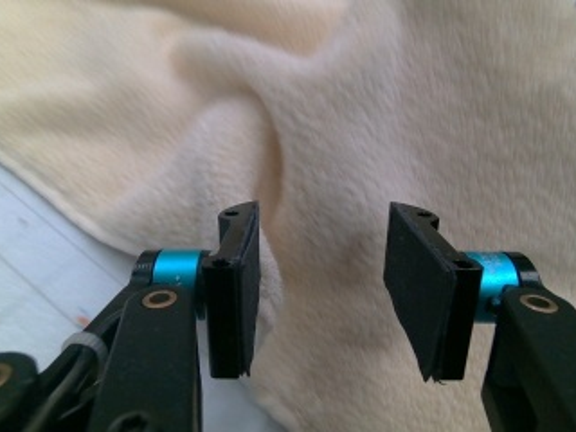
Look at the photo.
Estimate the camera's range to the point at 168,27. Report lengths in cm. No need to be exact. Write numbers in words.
Twenty-three centimetres
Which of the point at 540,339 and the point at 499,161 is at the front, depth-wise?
The point at 540,339
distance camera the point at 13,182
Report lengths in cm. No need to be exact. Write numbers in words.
Sixteen centimetres
